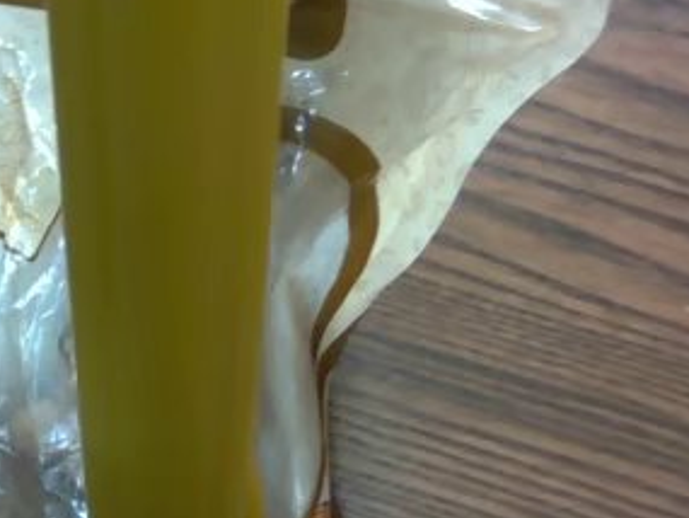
In camera coordinates, the spot at pixel column 414, row 492 has a depth of 0.190 m.
The spot at pixel column 627, row 378 sits 0.182 m from the camera.
Of the spot at pixel column 632, row 415 and the spot at pixel column 651, row 32, the more remote from the camera is the spot at pixel column 632, row 415.
The spot at pixel column 300, row 281 sits 0.147 m from the camera.
The Euclidean distance from the spot at pixel column 632, row 415 to the spot at pixel column 598, row 257 measures 0.038 m.
The distance from the spot at pixel column 651, row 32 to the spot at pixel column 300, row 281 is 0.078 m.
